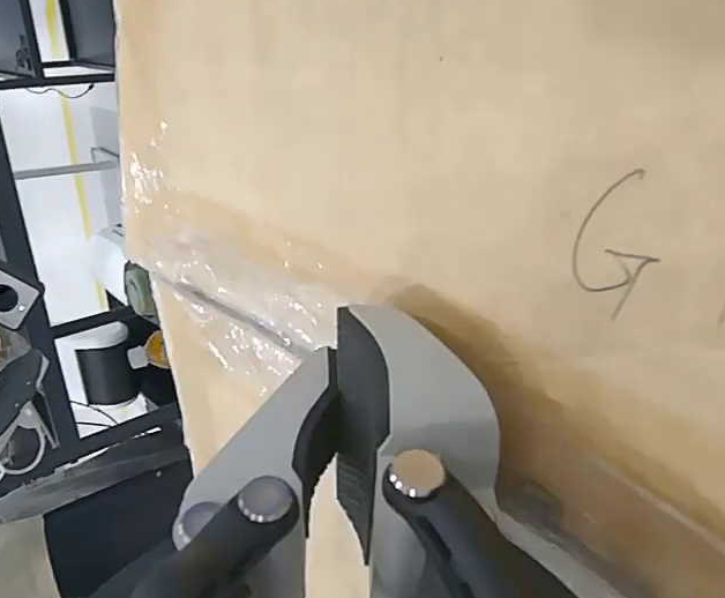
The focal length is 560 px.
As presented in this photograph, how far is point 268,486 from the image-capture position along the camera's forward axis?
0.084 meters

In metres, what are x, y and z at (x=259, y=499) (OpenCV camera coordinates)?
(-0.016, 0.030, 0.082)

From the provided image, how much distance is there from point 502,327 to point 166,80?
12.6cm

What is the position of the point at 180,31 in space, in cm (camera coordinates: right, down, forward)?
(-5.1, -7.3, 15.5)

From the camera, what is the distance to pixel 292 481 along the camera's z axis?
0.090 meters

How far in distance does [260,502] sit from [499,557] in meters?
0.034

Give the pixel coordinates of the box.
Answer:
[615, 54]

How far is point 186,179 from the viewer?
0.562 feet

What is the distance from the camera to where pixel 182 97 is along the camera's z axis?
162 mm

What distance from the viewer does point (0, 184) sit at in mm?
534

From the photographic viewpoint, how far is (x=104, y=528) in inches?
32.63

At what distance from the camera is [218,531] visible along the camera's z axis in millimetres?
78

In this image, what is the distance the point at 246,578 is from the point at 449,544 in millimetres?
28

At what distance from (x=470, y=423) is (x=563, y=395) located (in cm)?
1.8

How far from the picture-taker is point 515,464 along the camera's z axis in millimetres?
110
